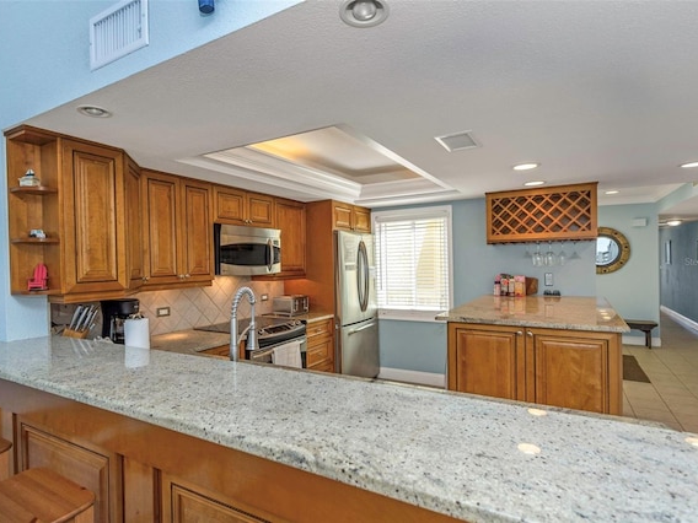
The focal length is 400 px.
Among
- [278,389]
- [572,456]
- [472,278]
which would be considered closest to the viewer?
[572,456]

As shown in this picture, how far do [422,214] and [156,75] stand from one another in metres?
3.67

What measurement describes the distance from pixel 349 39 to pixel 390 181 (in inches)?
124

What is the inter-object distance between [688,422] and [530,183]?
243 cm

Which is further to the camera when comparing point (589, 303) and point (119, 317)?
point (589, 303)

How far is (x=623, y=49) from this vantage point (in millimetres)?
1292

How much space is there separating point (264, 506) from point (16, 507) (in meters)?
0.84

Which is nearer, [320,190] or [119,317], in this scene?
[119,317]

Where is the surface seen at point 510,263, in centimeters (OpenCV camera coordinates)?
(173, 2, 433)

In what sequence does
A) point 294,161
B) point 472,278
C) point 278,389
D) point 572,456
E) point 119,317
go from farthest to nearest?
point 472,278 > point 294,161 > point 119,317 > point 278,389 > point 572,456

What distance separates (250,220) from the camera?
11.8 ft

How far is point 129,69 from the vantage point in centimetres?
140

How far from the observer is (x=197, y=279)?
10.1 feet

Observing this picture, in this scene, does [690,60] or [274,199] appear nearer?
[690,60]

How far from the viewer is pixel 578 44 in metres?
1.25

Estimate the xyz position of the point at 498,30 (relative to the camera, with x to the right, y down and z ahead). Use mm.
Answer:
(434, -675, 1174)

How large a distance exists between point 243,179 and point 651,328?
642 centimetres

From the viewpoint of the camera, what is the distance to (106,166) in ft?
7.22

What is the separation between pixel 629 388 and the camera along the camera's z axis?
14.6 ft

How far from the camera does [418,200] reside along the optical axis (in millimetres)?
4416

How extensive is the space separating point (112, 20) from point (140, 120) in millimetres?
462

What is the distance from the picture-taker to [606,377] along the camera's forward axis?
2.62m

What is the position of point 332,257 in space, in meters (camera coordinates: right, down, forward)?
(-0.18, -0.05, 4.18)
